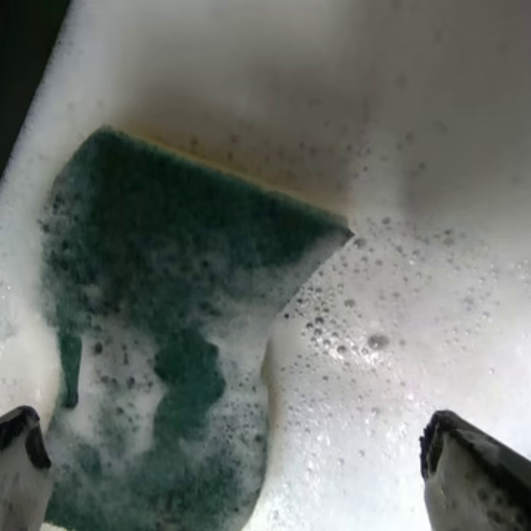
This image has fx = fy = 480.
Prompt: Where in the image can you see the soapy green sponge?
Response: x=170, y=339

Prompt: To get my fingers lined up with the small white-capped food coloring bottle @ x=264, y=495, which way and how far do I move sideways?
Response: not in the image

